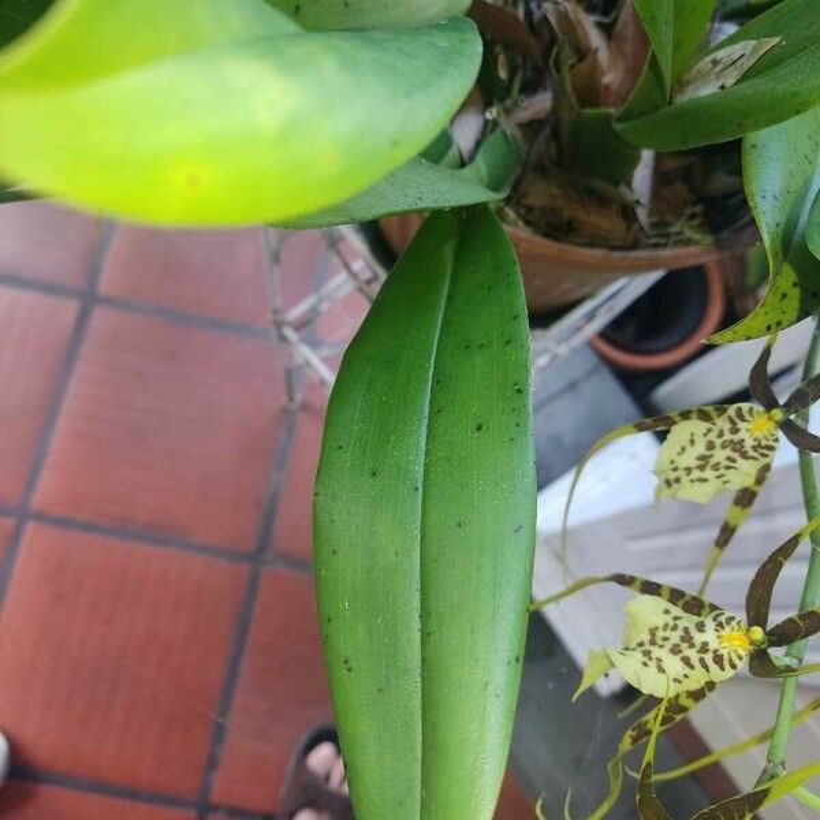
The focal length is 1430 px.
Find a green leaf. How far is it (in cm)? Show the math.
Position in the image: (428, 187)
Endpoints: (286, 226), (521, 157)
Size in the image = sqrt((521 - 286)**2 + (226 - 157)**2) = 245 px
Actual size ~ 10.1 cm
Distance = focal length * actual size / size in the image = 1430 * 10.1 / 245 = 59.0 cm
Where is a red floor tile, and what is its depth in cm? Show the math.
Position in the image: (167, 431)
Endpoints: (52, 447), (282, 412)
Size in the image = sqrt((282 - 52)**2 + (447 - 412)**2) = 233 px
Actual size ~ 19.9 cm
Distance = focal length * actual size / size in the image = 1430 * 19.9 / 233 = 122.1 cm
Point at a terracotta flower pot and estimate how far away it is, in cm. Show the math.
Position in the image: (565, 263)
Endpoints: (387, 241), (720, 254)
Size in the image = sqrt((720 - 387)**2 + (254 - 241)**2) = 333 px
Actual size ~ 17.5 cm
Distance = focal length * actual size / size in the image = 1430 * 17.5 / 333 = 75.2 cm
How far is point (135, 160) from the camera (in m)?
0.384
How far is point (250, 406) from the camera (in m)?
1.243
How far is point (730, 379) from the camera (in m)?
1.087
